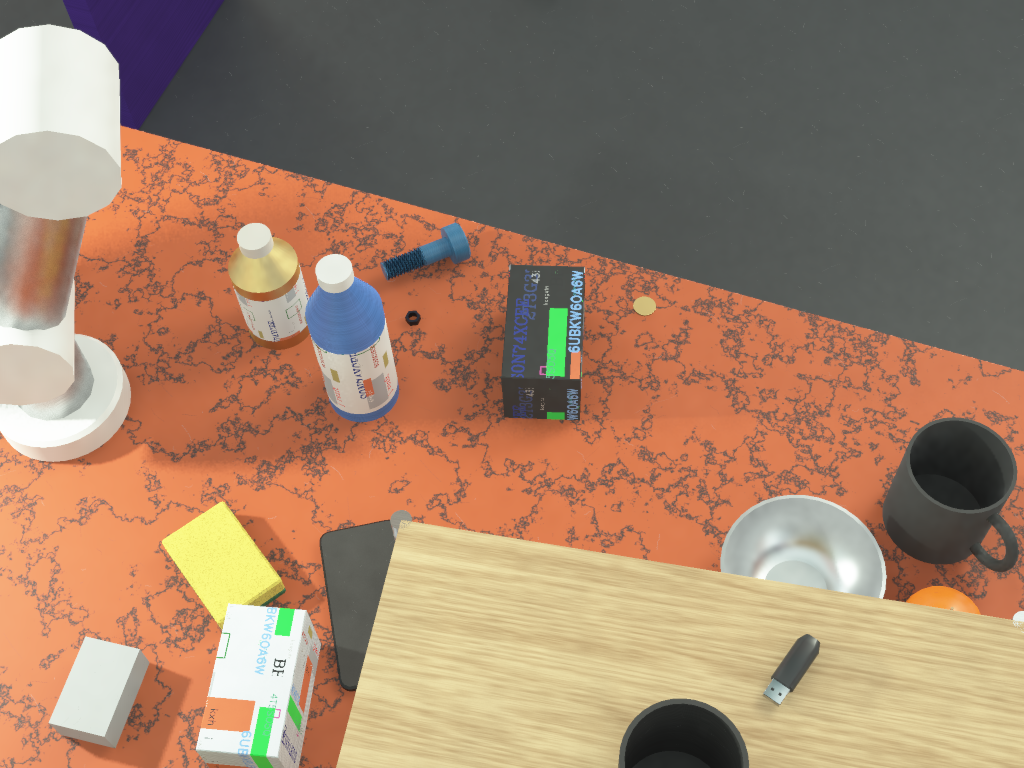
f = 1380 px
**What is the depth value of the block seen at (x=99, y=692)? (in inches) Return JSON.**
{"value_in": 43.6}

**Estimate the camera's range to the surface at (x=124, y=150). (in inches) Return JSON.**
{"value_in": 57.0}

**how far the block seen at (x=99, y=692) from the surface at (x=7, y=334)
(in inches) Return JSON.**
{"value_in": 11.7}

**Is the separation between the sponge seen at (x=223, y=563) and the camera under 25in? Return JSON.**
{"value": false}

